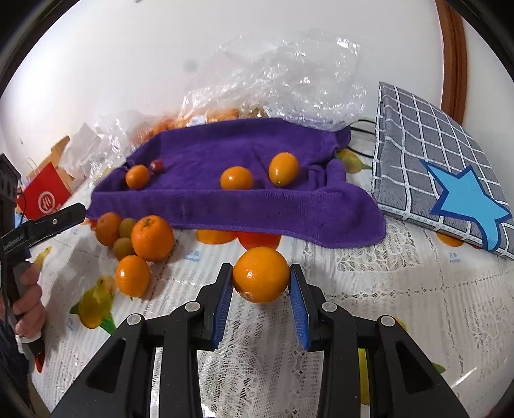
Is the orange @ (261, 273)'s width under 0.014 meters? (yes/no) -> no
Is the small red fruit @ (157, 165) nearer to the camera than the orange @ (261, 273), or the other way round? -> the orange
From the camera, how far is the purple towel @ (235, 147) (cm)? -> 29.9 centimeters
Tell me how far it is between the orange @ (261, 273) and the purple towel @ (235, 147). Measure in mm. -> 245 millimeters
